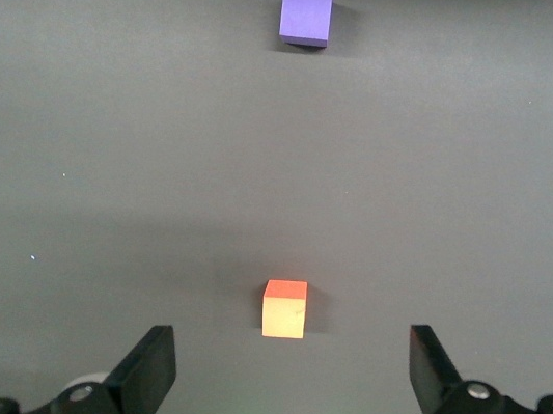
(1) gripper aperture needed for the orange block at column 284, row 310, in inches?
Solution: 2.5
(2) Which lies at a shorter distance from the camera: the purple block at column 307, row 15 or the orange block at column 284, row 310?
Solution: purple block
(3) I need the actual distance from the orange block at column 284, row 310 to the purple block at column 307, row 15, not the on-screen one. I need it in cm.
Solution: 39.8
